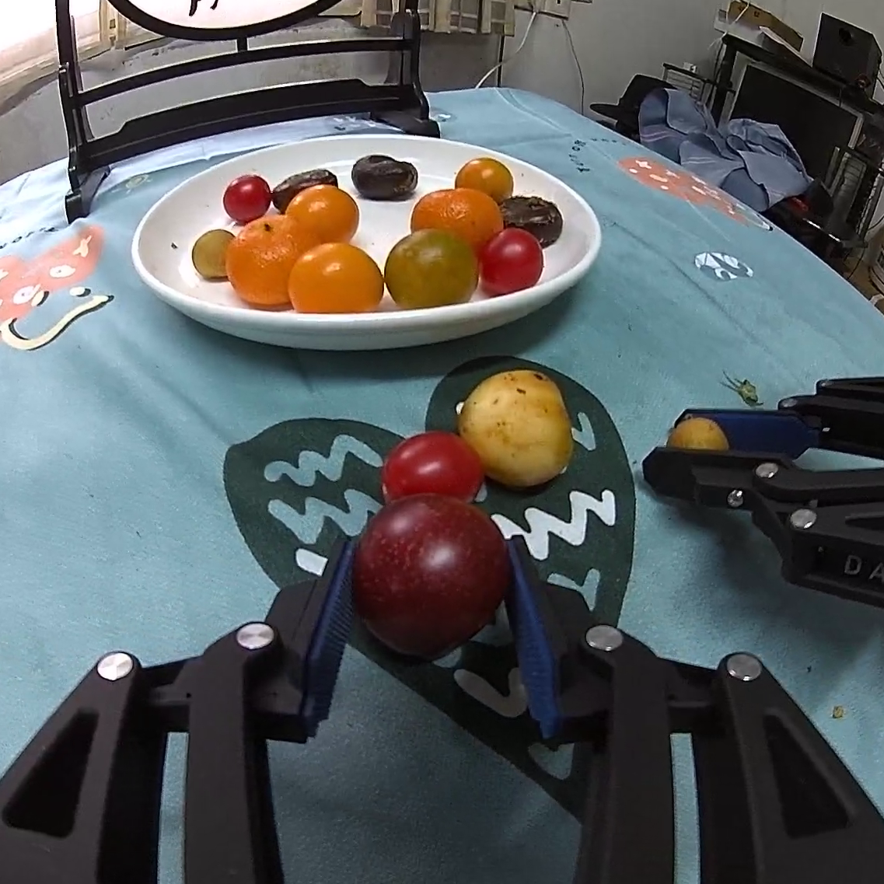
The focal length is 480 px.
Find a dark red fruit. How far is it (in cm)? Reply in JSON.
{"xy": [429, 557], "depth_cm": 9.9}
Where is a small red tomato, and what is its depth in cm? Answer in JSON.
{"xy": [429, 462], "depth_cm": 13.9}
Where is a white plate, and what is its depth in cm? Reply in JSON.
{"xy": [192, 210], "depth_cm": 25.4}
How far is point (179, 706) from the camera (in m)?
0.061
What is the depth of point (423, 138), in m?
0.321
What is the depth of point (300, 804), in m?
0.089
